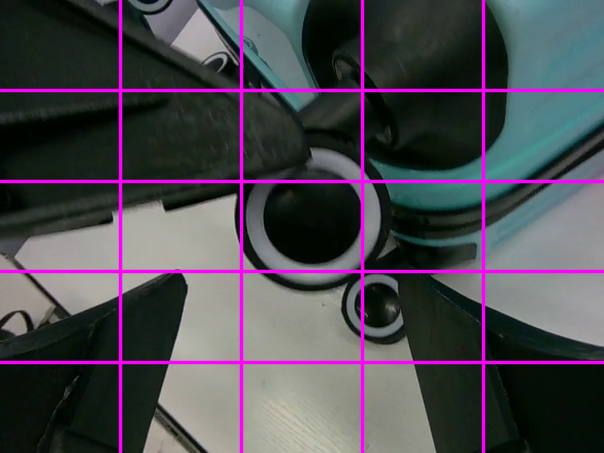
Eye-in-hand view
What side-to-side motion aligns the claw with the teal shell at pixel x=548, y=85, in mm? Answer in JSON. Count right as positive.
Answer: {"right_mm": 102}
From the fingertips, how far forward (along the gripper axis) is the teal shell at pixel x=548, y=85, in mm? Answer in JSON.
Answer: {"result_mm": 53}
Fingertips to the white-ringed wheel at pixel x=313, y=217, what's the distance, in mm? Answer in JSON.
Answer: {"result_mm": 35}
